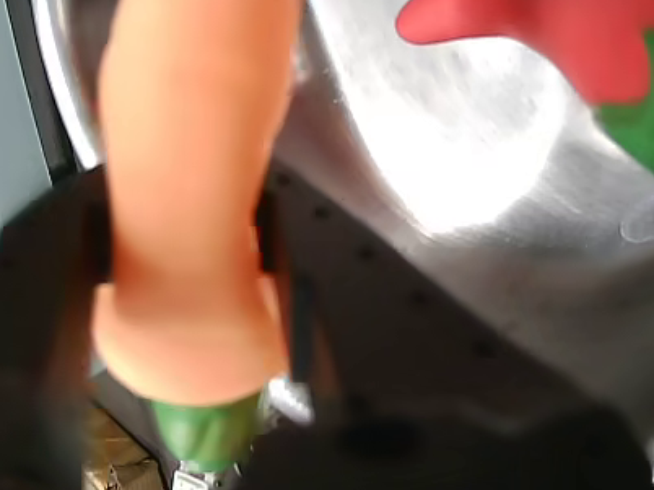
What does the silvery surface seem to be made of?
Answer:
It seems to be made of metal, probably steel.
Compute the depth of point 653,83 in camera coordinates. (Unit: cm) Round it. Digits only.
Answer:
11
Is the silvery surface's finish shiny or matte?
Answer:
shiny
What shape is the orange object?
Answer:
Long and rounded, flaring near the green end
